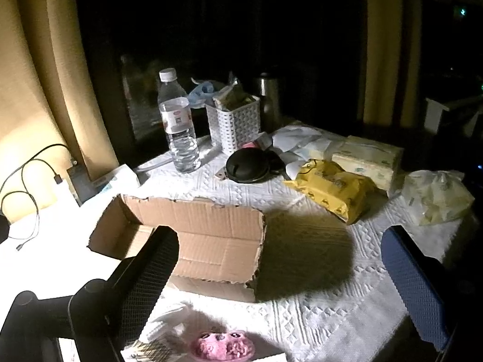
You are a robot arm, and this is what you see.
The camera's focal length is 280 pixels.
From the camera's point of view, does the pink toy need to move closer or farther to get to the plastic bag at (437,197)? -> Farther
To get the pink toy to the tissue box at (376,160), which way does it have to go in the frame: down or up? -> Up
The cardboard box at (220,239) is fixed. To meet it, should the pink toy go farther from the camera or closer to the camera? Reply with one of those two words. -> Farther
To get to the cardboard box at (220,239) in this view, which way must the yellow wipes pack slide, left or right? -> Left
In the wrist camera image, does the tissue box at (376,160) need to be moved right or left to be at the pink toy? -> Left
